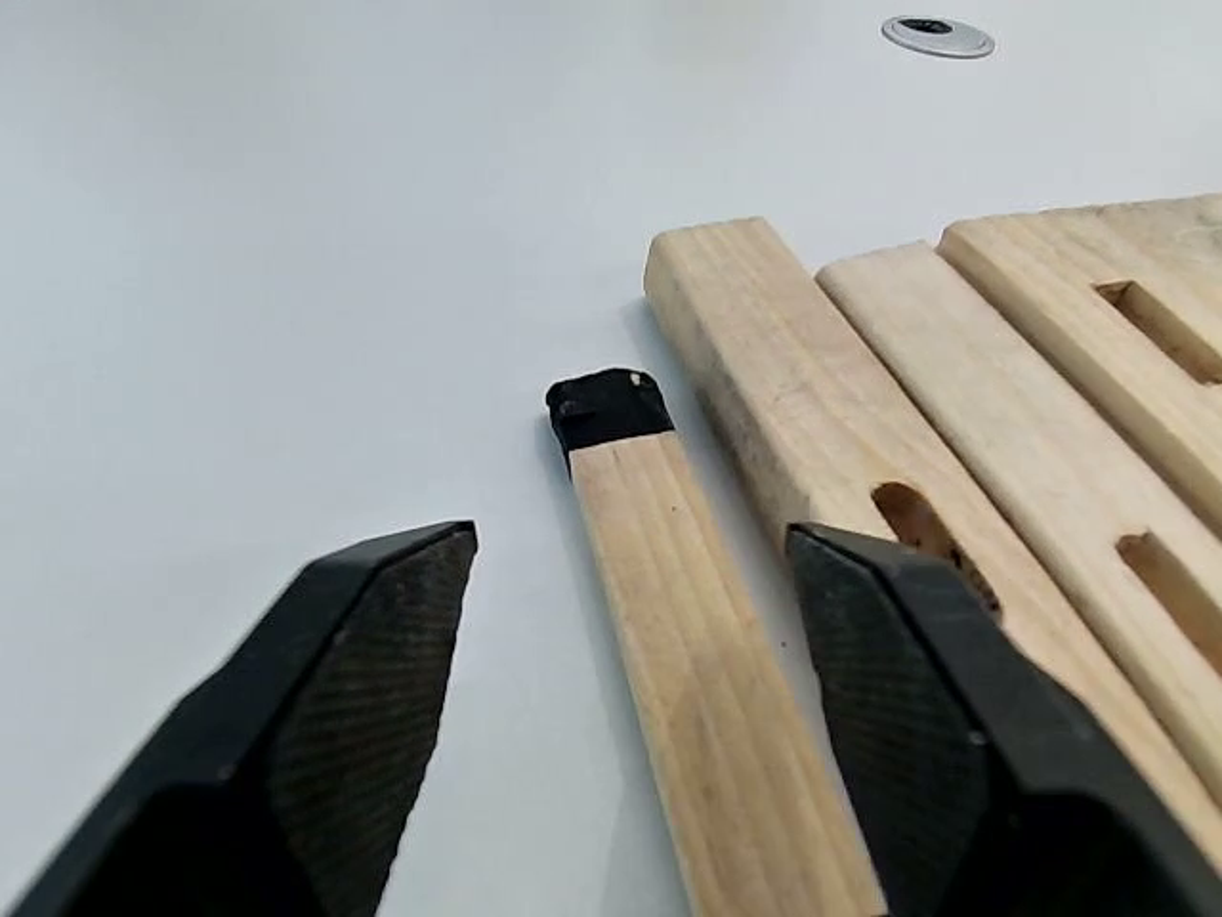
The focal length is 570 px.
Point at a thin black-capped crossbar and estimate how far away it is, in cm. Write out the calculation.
Position in the image: (680, 640)
Edges: (627, 679), (764, 633)
Span in pixels = √((764 - 627)² + (679 - 633)²) = 145 px
Physical span ≈ 2.7 cm
Distance from the camera = focal length × physical span / span in pixels = 570 × 2.7 / 145 = 10.6 cm
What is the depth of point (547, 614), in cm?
11.7
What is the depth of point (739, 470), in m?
0.14
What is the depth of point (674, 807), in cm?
9.2
